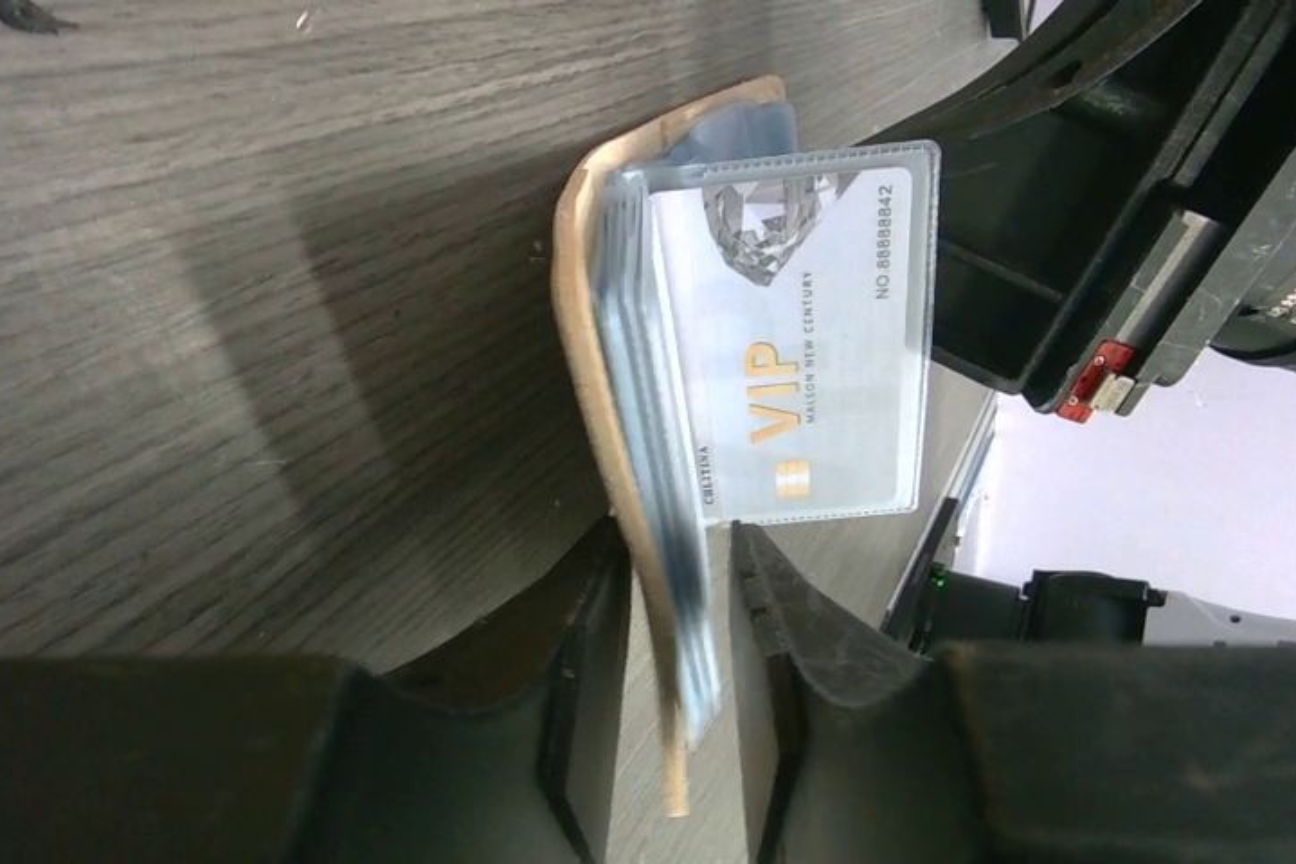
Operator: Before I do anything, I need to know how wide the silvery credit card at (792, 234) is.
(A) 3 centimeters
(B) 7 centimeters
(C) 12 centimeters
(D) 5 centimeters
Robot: (D)
